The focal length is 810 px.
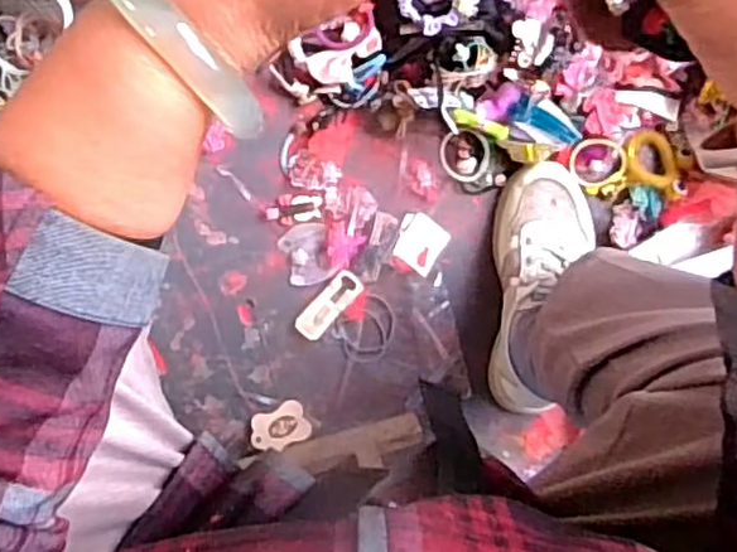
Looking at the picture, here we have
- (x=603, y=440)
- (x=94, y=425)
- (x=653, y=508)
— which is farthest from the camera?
(x=603, y=440)

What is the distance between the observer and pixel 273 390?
816 millimetres

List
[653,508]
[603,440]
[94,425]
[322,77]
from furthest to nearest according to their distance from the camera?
[322,77] > [603,440] > [653,508] > [94,425]

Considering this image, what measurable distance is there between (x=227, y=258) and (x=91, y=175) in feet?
1.820

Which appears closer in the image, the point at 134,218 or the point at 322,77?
the point at 134,218

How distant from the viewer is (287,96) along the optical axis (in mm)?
785

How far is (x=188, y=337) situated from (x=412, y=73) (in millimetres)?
339

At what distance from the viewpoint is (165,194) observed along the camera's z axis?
0.887 feet

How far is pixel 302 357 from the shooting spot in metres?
0.813

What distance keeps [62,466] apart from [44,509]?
2.2cm

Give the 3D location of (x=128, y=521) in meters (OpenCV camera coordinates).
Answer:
(-0.121, 0.123, 0.399)

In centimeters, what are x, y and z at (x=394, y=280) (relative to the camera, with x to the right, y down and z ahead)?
(2.6, 0.4, 80.4)

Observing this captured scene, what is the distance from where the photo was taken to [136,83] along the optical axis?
24.3 centimetres

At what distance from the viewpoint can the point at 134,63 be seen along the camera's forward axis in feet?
0.792

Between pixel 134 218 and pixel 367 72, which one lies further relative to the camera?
pixel 367 72

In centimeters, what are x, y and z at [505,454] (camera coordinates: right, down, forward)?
(14.2, 18.5, 84.3)

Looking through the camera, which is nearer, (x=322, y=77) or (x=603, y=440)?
(x=603, y=440)

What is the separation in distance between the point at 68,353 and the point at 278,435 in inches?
21.60

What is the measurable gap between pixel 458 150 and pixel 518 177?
63mm

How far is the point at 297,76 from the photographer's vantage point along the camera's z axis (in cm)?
77.9

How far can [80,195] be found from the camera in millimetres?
249

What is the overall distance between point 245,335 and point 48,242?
0.569 meters

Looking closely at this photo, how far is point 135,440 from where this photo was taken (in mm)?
401
